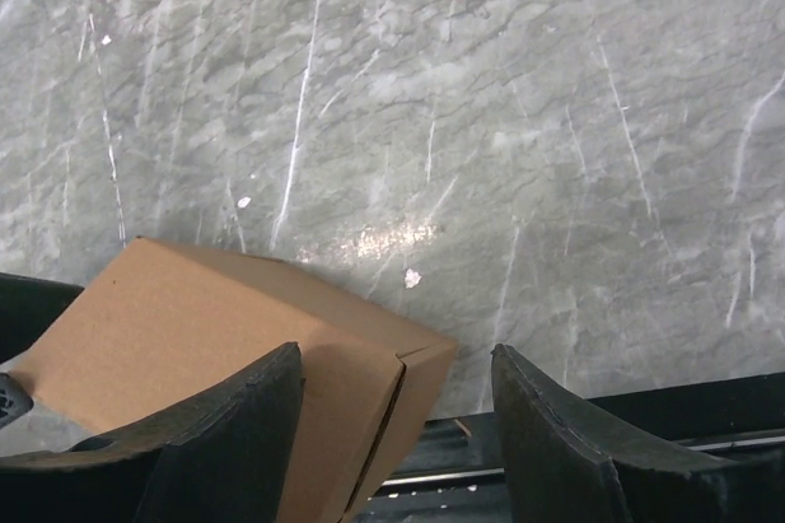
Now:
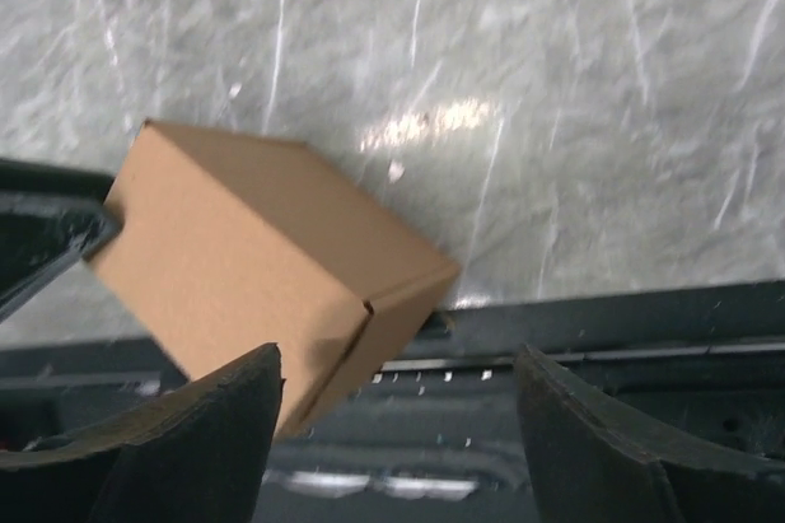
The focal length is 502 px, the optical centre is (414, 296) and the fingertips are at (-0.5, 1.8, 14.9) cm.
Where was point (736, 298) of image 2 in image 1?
[749, 391]
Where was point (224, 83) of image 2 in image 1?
[232, 195]
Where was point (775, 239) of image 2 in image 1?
[783, 334]
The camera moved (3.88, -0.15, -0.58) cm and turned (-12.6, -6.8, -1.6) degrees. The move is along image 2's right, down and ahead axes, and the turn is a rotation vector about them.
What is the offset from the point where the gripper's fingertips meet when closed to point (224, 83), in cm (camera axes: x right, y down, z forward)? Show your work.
In image 1: (232, 195)
Lens distortion: small
Without the rotation = (232, 195) rotated by (12.6, 6.8, 1.6) degrees = (291, 74)
Shift in x = 291 - 224 = 67 px
Pixels from centre = 291 - 414 = -123 px
Depth = (focal length · move right - pixels from centre · move ahead) / shift = (502 · 3.88 - (-123) · (-0.58)) / 67 = (1947.76 - 71.34) / 67 = 1876.42 / 67 = 28.0 cm
Right of the camera ≈ -10.7 cm
Down from the camera ≈ -12.1 cm
From the fingertips = (right, down, depth) - fingertips = (-10.7, -12.1, 28.0) - (-0.5, 1.8, 14.9) = (-10.2, -13.9, 13.1) cm
Between the fingers? no
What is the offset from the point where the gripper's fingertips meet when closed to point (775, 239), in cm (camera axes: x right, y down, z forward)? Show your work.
In image 1: (783, 334)
Lens distortion: small
Without the rotation = (783, 334) rotated by (12.6, 6.8, 1.6) degrees = (887, 233)
Shift in x = 887 - 775 = 112 px
Pixels from centre = 887 - 414 = 473 px
Depth = (focal length · move right - pixels from centre · move ahead) / shift = (502 · 3.88 - 473 · (-0.58)) / 112 = (1947.76 - (-274.34)) / 112 = 2222.1 / 112 = 19.8 cm
Right of the camera ≈ 14.5 cm
Down from the camera ≈ -2.3 cm
From the fingertips = (right, down, depth) - fingertips = (14.5, -2.3, 19.8) - (-0.5, 1.8, 14.9) = (15.0, -4.1, 4.9) cm
Between the fingers? no
